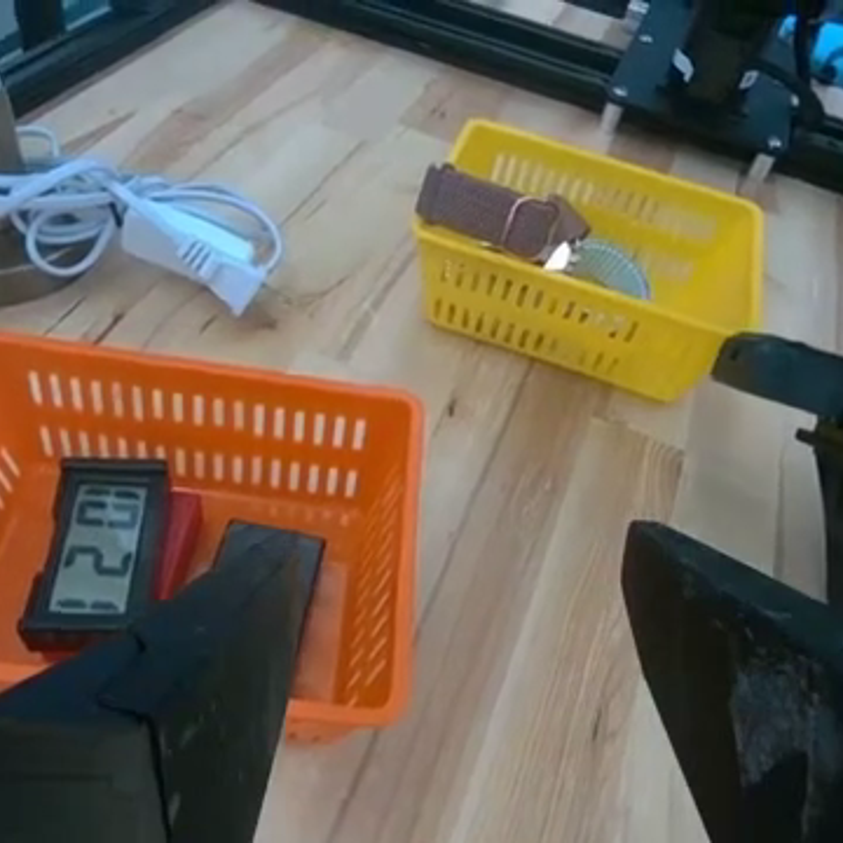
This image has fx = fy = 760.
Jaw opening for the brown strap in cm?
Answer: Measured across, the brown strap comes to 2.4cm.
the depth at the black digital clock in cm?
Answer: The distance between the camera and the black digital clock comes out to 23.3cm.
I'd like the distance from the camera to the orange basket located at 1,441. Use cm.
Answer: From where the picture was taken, the orange basket located at 1,441 is about 26.3cm away.
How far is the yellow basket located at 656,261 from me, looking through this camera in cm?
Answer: Along the camera's viewing axis, the yellow basket located at 656,261 is 40.8cm out.
